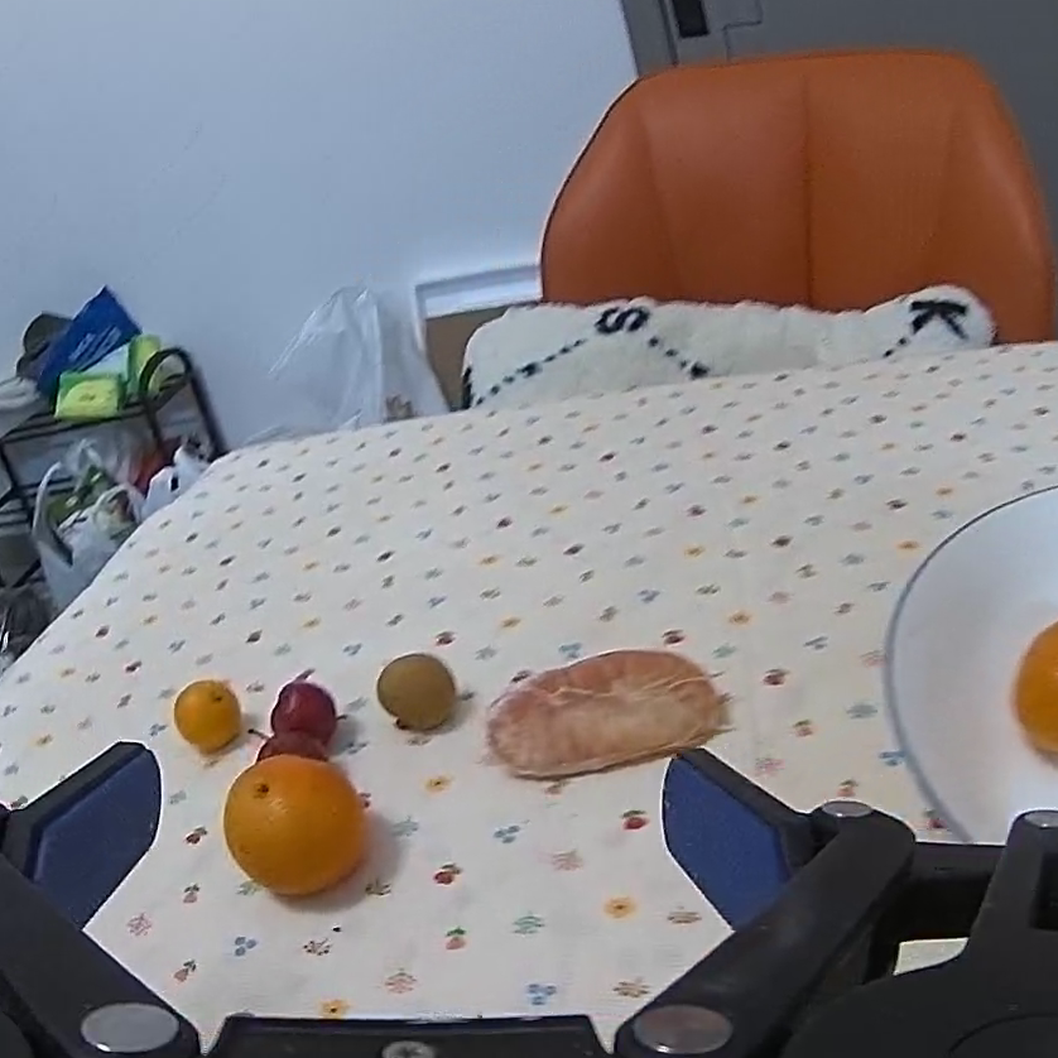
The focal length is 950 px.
Input: What's the end-to-end length of the peeled pink pomelo segment @ (x=609, y=710) (mm)? Number only.
Output: 73
Input: Distance of the orange @ (x=293, y=823) from the lens (mm)? Number only.
Output: 254
Input: Tell me how wide the orange @ (x=293, y=823) is. I need it in mm. Number only.
Output: 41
Input: need distance the peeled pink pomelo segment @ (x=609, y=710) to the small brown-green round fruit @ (x=419, y=692)
I need it in mm. Number only.
Output: 66
